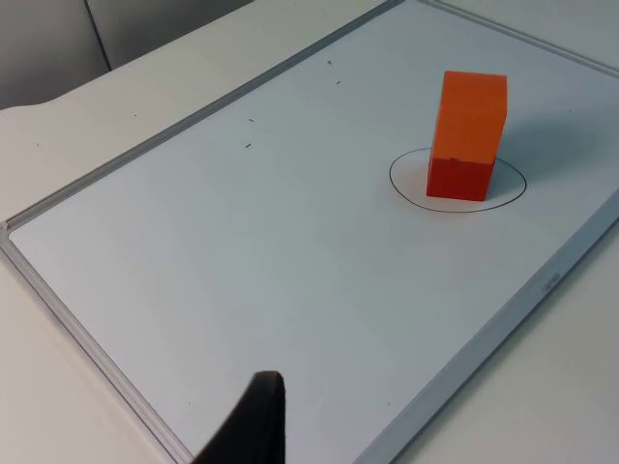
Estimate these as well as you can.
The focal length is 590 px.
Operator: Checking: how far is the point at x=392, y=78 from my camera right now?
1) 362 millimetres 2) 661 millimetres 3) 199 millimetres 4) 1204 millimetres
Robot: 2
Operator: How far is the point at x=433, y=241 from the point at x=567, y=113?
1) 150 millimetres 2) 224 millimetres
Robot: 2
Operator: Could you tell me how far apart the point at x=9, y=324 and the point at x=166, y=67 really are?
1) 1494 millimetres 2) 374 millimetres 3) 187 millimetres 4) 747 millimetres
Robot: 2
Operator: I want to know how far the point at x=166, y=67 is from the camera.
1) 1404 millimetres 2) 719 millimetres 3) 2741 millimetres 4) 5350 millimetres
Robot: 2
